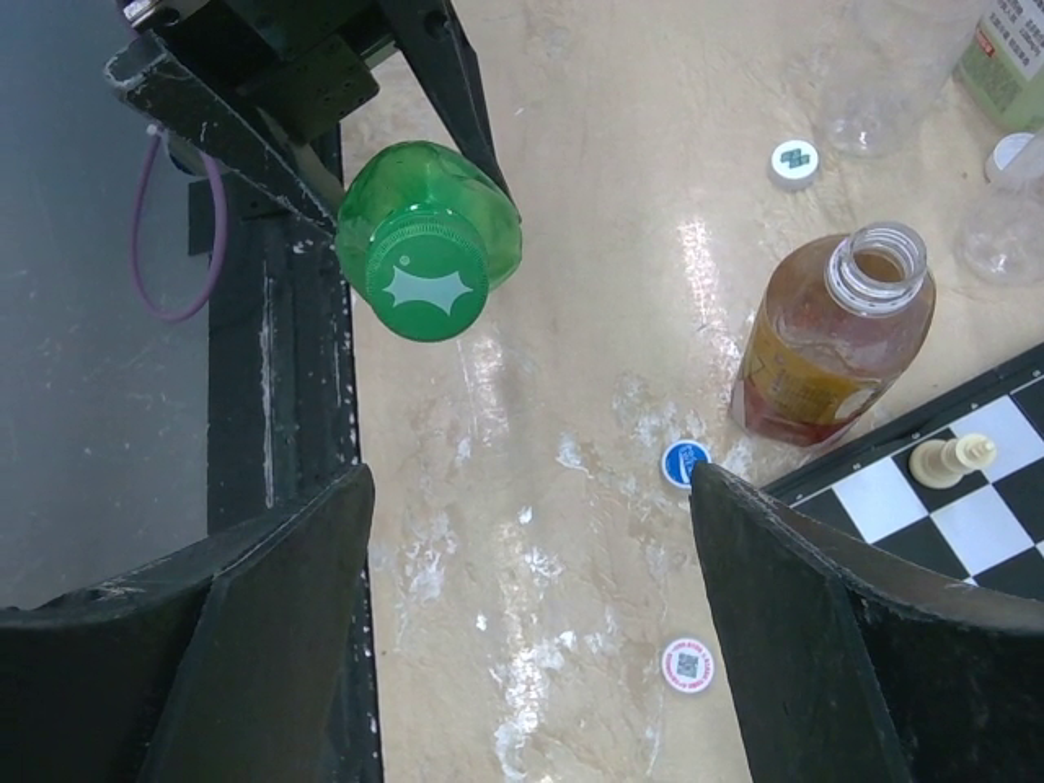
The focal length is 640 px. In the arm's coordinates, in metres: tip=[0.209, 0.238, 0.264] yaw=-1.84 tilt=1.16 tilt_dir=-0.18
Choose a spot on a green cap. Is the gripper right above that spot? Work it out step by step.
Green cap: pixel (426, 260)
Spot straight below the gripper: (613, 541)
Error right in the image ≈ -0.020 m
Error up in the image ≈ 0.047 m
Image right, in the arm's axes = (cos(yaw), sin(yaw)) = (cos(-1.84), sin(-1.84)) = (-0.266, -0.964)
Image up, in the arm's axes = (-sin(yaw), cos(yaw)) = (0.964, -0.266)
Move = error right × image right + error up × image up = -0.020 × (-0.266, -0.964) + 0.047 × (0.964, -0.266) = (0.051, 0.007) m
Goal = tip + move = (0.209, 0.238) + (0.051, 0.007) = (0.260, 0.245) m
Distance to move = √(0.051² + 0.007²) = 0.051 m
Lined up (within 0.02 m)? 0.051 ≥ 0.02, so no
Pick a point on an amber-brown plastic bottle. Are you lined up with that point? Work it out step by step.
Amber-brown plastic bottle: pixel (842, 322)
Spot straight below the gripper: (613, 541)
Error right in the image ≈ 0.099 m
Error up in the image ≈ 0.069 m
Image right, in the arm's axes = (cos(yaw), sin(yaw)) = (cos(-1.84), sin(-1.84)) = (-0.266, -0.964)
Image up, in the arm's axes = (-sin(yaw), cos(yaw)) = (0.964, -0.266)
Move = error right × image right + error up × image up = 0.099 × (-0.266, -0.964) + 0.069 × (0.964, -0.266) = (0.040, -0.114) m
Goal = tip + move = (0.209, 0.238) + (0.040, -0.114) = (0.249, 0.124) m
Distance to move = √(0.040² + (-0.114)²) = 0.121 m
Lined up (within 0.02 m)? 0.121 ≥ 0.02, so no
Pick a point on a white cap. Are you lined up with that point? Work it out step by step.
White cap: pixel (795, 159)
Spot straight below the gripper: (613, 541)
Error right in the image ≈ 0.126 m
Error up in the image ≈ 0.237 m
Image right, in the arm's axes = (cos(yaw), sin(yaw)) = (cos(-1.84), sin(-1.84)) = (-0.266, -0.964)
Image up, in the arm's axes = (-sin(yaw), cos(yaw)) = (0.964, -0.266)
Move = error right × image right + error up × image up = 0.126 × (-0.266, -0.964) + 0.237 × (0.964, -0.266) = (0.195, -0.185) m
Goal = tip + move = (0.209, 0.238) + (0.195, -0.185) = (0.404, 0.053) m
Distance to move = √(0.195² + (-0.185)²) = 0.269 m
Lined up (within 0.02 m)? 0.269 ≥ 0.02, so no
